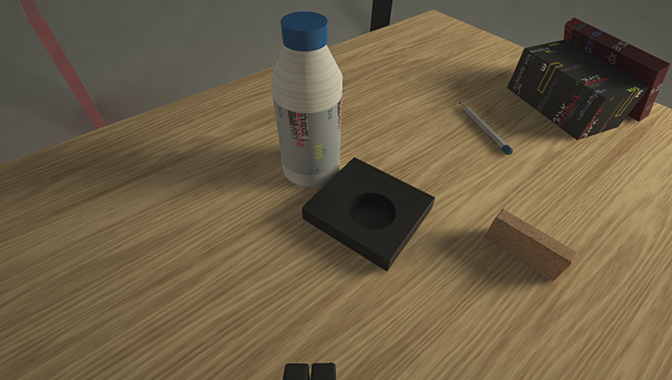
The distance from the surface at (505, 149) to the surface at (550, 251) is 5 in.
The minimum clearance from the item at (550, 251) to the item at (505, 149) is 4 in.
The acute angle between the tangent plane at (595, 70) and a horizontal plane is 0 deg.
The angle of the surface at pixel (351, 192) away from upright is 90 deg.
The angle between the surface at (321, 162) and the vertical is 0 deg.
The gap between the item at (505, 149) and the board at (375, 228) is 4 in.
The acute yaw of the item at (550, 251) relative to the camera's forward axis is 47 deg.
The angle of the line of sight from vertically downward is 42 deg.
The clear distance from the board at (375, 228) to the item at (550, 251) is 2 in.
